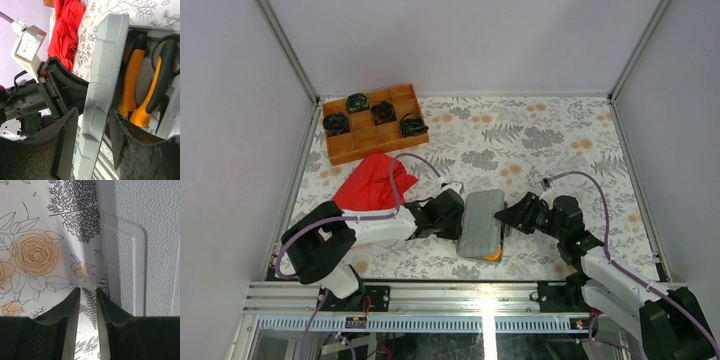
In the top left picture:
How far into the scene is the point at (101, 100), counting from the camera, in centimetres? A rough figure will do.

14 centimetres.

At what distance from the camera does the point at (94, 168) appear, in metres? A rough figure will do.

0.16 metres.

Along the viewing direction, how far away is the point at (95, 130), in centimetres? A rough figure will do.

15 centimetres.

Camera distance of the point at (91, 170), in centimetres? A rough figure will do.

16 centimetres.

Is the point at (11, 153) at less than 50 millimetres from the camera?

Yes.

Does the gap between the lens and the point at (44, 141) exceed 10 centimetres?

No.

